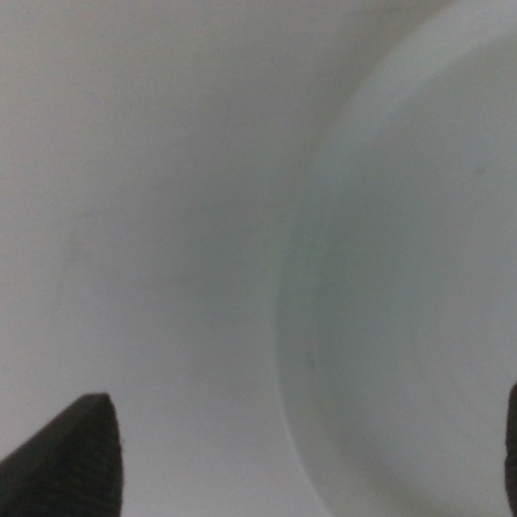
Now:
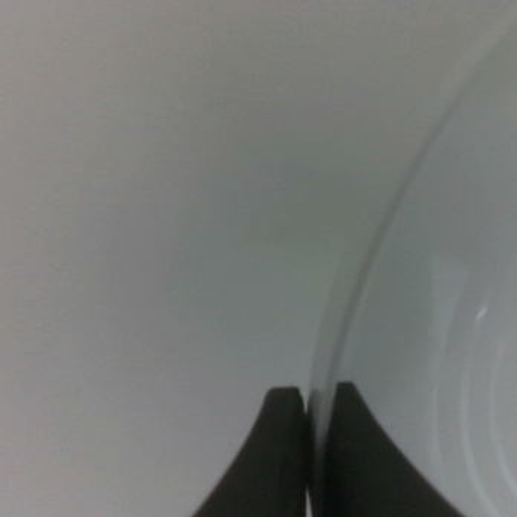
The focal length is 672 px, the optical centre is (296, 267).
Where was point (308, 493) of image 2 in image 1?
moved
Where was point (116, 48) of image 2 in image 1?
out of view
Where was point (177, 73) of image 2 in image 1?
out of view
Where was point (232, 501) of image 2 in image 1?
on the gripper
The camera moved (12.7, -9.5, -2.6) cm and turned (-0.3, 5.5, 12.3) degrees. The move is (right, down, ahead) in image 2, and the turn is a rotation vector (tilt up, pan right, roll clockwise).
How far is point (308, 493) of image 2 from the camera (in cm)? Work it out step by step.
In image 1: it moved, so can't triangulate
Estimated depth ≈ 11.1 cm
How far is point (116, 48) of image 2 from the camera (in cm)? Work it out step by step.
In image 1: out of view, so can't triangulate
Estimated depth ≈ 21.4 cm
